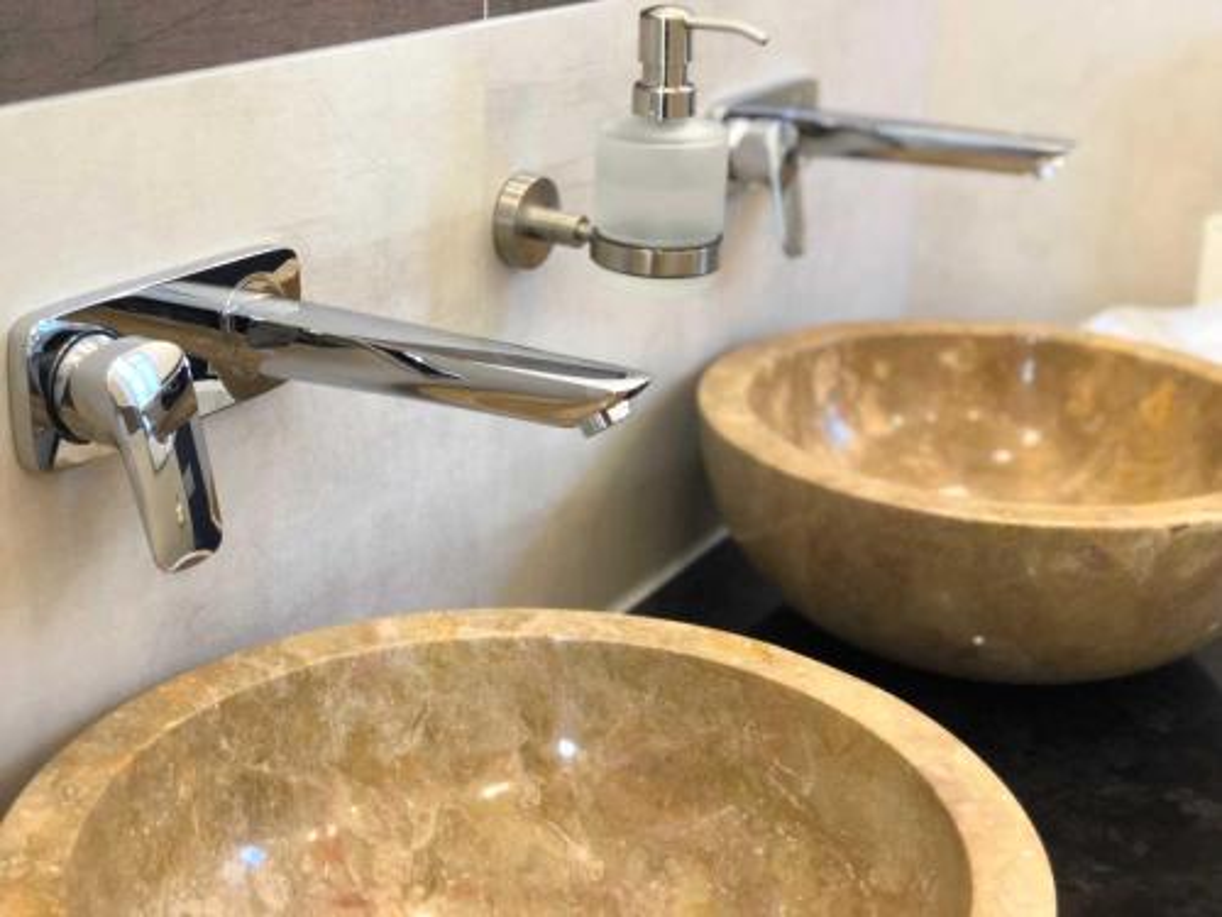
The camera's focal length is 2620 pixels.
Input: Measured side to side, is the faucet handle lever on wall at <145, 434> larger than 0.08 m? Write 1 for yes and 0 for no.
Output: 0
Input: Is the frosted glass soap bottle at <661, 182>'s width bigger than 0.098 m? Write 1 for yes and 0 for no.
Output: 0
Input: Depth comparison between the faucet handle lever on wall at <145, 434> and the frosted glass soap bottle at <661, 182>: which is farther? Tell me briefly.
Output: The frosted glass soap bottle sits farther back.
Input: Estimate depth: the chrome wall bracket for dispenser at <553, 226>. Tell me briefly.
Output: Its depth is about 1.32 m.
